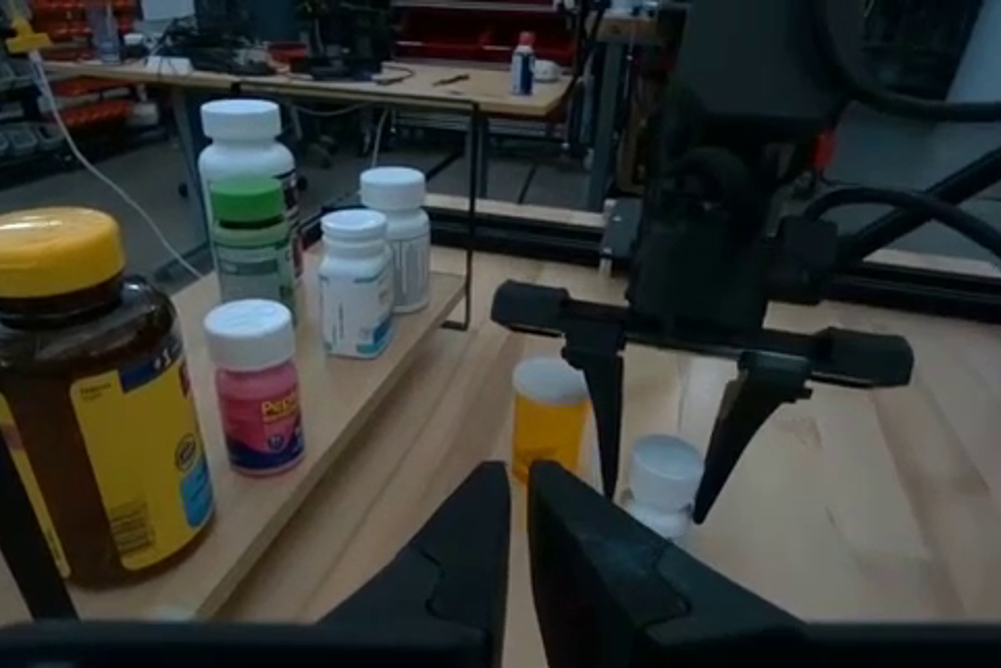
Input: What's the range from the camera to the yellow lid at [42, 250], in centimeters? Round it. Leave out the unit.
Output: 21
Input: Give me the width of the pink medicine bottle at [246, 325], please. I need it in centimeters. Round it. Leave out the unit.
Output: 3
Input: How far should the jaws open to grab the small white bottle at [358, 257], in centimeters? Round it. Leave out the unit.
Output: 4
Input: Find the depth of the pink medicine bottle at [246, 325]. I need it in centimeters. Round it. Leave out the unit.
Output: 29
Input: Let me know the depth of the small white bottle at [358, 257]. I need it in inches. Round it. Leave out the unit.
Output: 16
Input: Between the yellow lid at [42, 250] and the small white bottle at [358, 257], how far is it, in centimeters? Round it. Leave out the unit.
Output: 20
